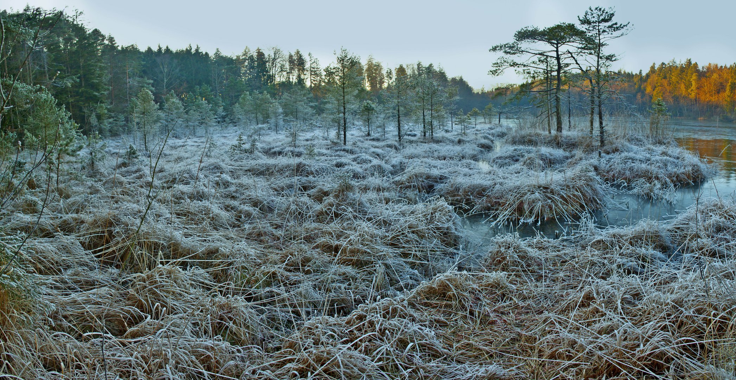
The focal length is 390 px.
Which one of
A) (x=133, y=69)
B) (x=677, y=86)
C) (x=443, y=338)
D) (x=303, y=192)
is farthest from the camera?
(x=677, y=86)

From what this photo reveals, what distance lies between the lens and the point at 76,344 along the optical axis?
205 centimetres

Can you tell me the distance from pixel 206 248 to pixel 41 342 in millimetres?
1653

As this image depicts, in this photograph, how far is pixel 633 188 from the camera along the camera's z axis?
7609 millimetres

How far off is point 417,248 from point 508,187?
3.06 metres

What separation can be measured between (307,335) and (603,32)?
1501cm

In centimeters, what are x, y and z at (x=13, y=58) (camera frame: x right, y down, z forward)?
(-1327, -492, 1460)

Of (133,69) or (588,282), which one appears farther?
(133,69)

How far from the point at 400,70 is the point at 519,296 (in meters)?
38.5

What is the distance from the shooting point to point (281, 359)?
211cm

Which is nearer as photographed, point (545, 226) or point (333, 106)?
point (545, 226)

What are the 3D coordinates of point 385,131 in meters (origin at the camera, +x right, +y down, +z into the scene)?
(1.01, -3.30, 21.95)

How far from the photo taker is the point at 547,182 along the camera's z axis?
6.39m

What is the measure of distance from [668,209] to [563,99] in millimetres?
10904

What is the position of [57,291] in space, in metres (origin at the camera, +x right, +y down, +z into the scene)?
(-2.09, 0.68, 2.62)

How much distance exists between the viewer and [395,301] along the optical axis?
2.79m

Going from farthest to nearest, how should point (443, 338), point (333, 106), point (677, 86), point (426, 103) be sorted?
point (677, 86) → point (426, 103) → point (333, 106) → point (443, 338)

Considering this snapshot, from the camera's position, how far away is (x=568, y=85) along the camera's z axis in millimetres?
16656

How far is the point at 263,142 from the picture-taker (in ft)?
53.1

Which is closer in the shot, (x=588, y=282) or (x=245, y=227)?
(x=588, y=282)

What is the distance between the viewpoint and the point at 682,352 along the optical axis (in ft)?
6.96

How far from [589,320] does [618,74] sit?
12041 millimetres

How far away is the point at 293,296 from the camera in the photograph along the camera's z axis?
9.91ft
